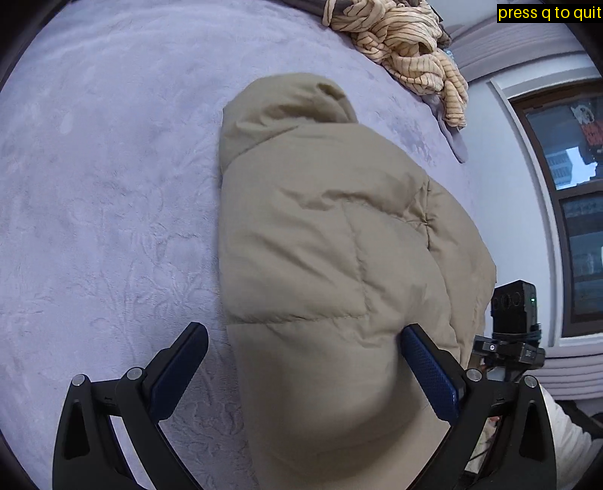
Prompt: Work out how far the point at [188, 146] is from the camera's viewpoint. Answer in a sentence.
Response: The range from the camera to the point at [188, 146] is 15.3 centimeters.

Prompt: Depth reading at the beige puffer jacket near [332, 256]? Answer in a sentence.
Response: Looking through the camera, the beige puffer jacket near [332, 256] is about 10.6 centimeters away.

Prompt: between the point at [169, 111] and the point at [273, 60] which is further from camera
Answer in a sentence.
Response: Of the point at [169, 111] and the point at [273, 60], the one sitting further away is the point at [273, 60].

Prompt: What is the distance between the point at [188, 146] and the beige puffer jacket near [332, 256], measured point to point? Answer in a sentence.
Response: The Euclidean distance from the point at [188, 146] to the beige puffer jacket near [332, 256] measures 14.4 centimeters.

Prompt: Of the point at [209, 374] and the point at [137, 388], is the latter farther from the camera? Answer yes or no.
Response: No

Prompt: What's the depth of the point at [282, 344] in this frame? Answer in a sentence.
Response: The range from the camera to the point at [282, 344] is 10.0 centimeters.

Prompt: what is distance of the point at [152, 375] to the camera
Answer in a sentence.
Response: Seen from the camera, the point at [152, 375] lies at a depth of 6.1 centimeters.

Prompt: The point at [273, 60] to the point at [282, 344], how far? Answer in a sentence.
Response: A string stretched from the point at [273, 60] to the point at [282, 344] would measure 31.7 centimeters.

